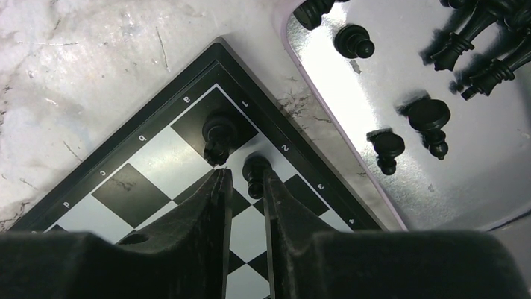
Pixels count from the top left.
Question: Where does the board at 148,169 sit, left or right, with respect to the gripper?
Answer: left

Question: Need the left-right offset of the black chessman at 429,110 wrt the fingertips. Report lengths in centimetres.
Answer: right by 9.2

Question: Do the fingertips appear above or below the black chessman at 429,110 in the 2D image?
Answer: below

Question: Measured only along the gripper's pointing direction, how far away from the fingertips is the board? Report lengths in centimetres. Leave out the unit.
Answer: 1.5

